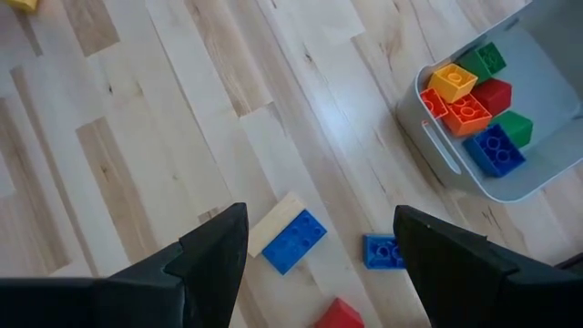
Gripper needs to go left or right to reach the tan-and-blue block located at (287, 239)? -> left
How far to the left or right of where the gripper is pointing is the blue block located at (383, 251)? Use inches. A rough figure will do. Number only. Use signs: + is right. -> 3
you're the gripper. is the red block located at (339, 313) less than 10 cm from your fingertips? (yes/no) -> No
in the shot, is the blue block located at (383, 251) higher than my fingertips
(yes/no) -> No
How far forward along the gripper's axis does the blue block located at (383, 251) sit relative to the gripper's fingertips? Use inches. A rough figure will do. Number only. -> 6
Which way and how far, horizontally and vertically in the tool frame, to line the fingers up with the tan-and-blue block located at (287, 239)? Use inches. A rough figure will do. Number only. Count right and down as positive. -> [-1, 5]
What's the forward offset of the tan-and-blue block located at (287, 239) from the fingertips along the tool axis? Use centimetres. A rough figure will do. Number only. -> 16
